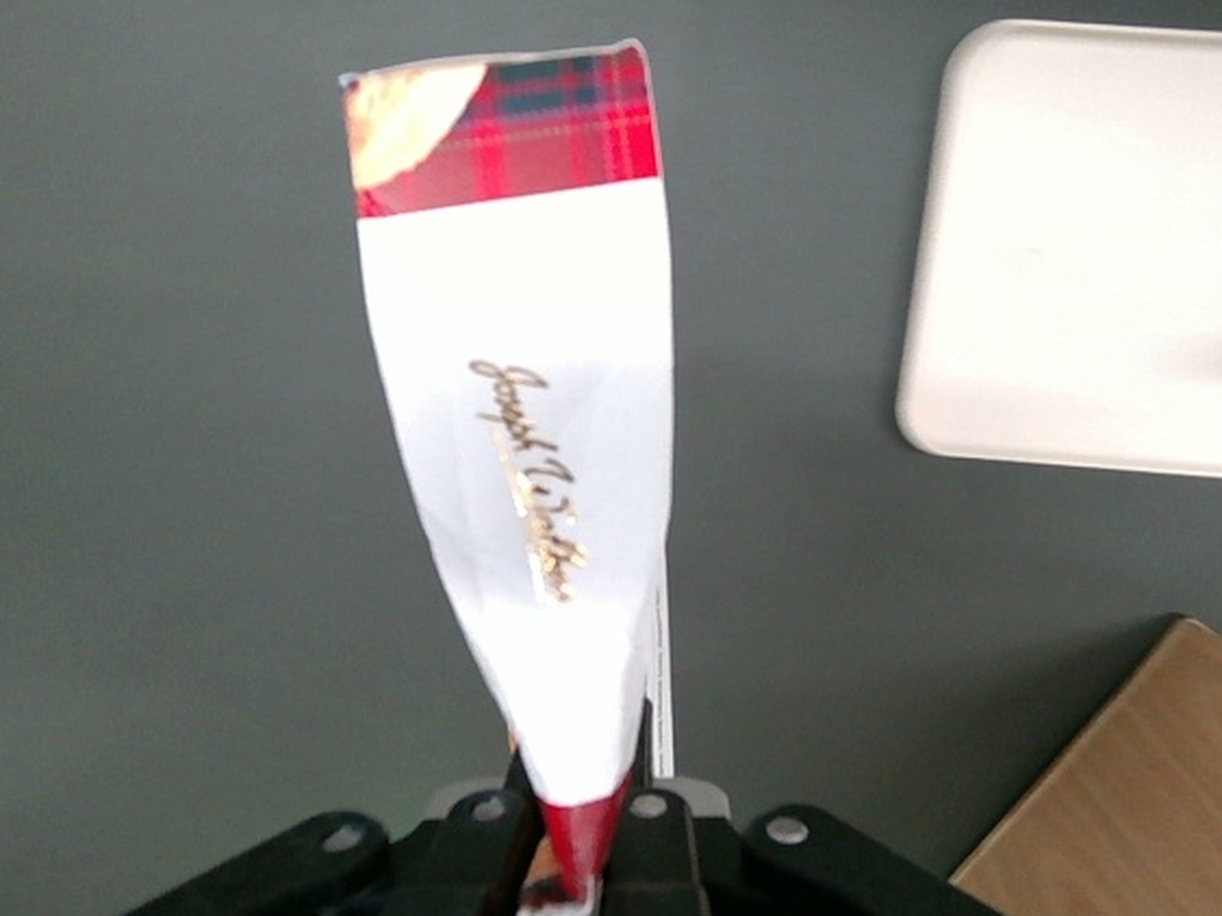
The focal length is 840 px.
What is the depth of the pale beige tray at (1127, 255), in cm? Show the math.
Real size ≈ 27.0 cm
Opposite edges: (1112, 468), (1137, 28)
Size in pixels = √((1137 - 1112)² + (468 - 28)²) = 441 px
Distance from the camera = focal length × real size / size in pixels = 840 × 27.0 / 441 = 51.4 cm
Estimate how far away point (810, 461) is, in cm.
57.5
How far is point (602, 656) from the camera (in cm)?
12.1
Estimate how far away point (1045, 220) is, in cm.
52.2
